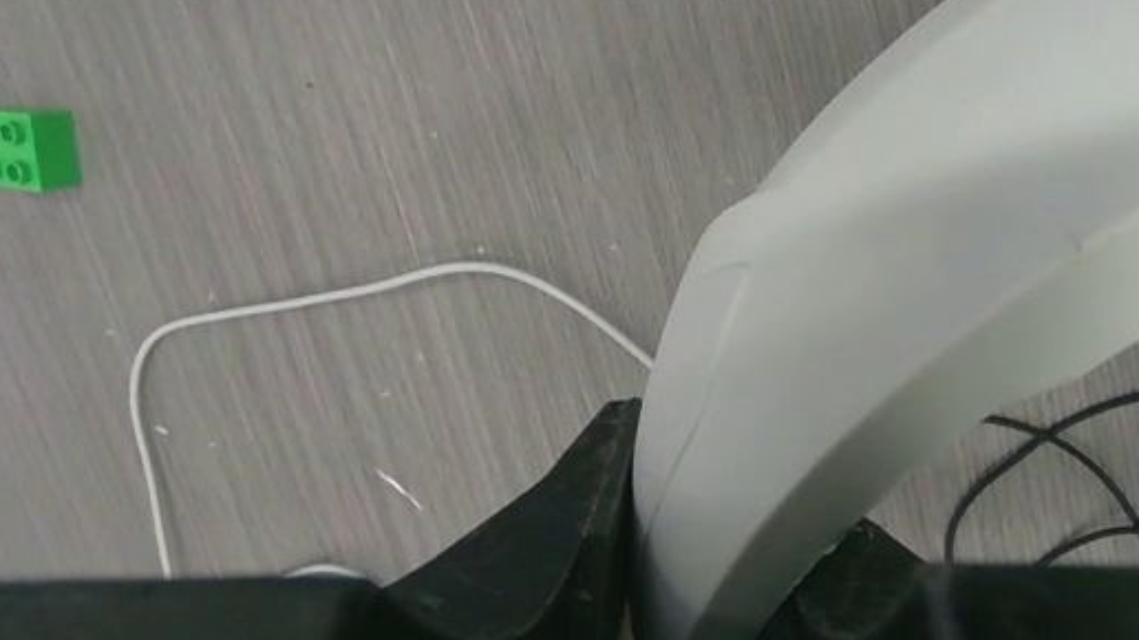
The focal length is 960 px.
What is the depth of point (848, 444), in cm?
7.5
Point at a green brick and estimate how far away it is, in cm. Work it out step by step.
Location: (23, 137)
Edge pixels: (25, 111), (25, 190)
Span in pixels = 190 - 111 = 79 px
Physical span ≈ 3.2 cm
Distance from the camera = focal length · physical span / span in pixels = 960 · 3.2 / 79 = 38.9 cm
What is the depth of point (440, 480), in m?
0.389
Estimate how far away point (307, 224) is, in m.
0.374
